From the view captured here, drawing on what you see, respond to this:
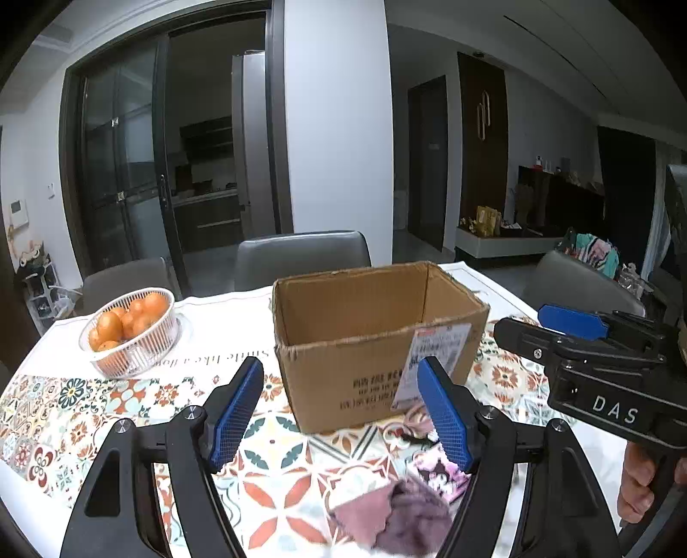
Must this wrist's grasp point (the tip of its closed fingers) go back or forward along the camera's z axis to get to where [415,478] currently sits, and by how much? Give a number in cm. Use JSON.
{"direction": "forward", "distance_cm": 7.5}

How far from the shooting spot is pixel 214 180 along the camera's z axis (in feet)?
9.87

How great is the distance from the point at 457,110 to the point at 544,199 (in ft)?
4.99

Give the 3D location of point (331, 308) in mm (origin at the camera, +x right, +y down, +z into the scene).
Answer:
(-13, 24, 378)

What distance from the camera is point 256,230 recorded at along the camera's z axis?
1572mm

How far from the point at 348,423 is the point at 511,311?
17.95 inches

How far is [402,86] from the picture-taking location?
9.068 ft

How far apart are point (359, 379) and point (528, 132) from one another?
3458 millimetres

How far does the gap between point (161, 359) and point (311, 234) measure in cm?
49.2

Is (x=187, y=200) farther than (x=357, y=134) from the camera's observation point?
Yes

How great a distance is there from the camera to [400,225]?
3.70 meters

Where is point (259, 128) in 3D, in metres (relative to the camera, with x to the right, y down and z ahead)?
(-0.456, -0.924, 1.238)

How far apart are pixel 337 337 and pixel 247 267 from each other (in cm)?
39.4

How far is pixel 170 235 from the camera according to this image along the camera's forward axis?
1333mm

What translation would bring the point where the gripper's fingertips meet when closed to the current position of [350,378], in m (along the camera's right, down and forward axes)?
(0.010, 0.051, 0.123)

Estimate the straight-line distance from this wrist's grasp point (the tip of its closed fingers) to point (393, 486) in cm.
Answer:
17.2

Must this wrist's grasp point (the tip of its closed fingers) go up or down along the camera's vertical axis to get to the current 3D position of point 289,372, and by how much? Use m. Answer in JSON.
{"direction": "down", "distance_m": 0.040}

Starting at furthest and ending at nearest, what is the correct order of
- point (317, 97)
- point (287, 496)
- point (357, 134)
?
point (357, 134), point (317, 97), point (287, 496)

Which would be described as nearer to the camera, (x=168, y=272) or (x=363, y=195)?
(x=168, y=272)

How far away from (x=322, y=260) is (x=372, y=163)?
922 millimetres

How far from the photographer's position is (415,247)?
10.212 ft

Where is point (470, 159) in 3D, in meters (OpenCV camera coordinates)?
(1.296, -1.319, 2.160)

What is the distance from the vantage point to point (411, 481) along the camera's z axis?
209mm

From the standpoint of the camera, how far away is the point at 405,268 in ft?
1.24

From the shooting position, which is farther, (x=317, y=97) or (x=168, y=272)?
(x=317, y=97)

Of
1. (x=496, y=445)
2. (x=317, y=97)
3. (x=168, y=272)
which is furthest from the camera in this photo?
(x=317, y=97)

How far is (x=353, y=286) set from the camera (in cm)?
37.1
